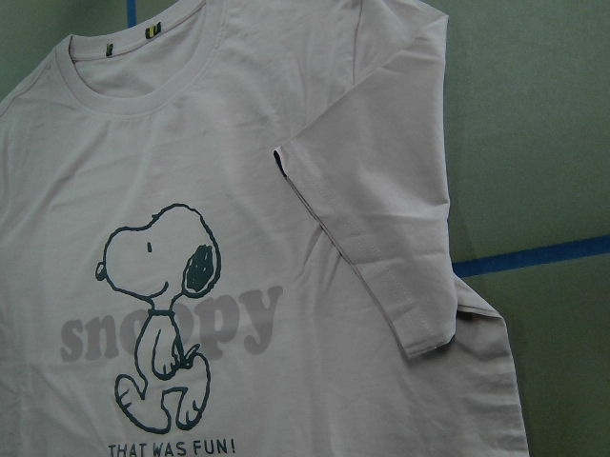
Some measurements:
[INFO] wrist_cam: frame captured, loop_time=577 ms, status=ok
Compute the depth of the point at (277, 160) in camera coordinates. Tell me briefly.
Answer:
Somewhere near 329 millimeters.
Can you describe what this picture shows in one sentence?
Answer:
A pale short-sleeved T-shirt with a cartoon dog and lettering printed on the front lies on a green surface marked with blue lines.
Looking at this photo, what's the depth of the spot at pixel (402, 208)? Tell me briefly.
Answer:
About 285 millimeters from the camera.
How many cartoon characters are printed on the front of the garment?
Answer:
One
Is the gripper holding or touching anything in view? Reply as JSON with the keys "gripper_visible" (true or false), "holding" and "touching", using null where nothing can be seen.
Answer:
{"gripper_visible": false, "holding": null, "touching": null}
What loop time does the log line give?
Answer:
577 ms
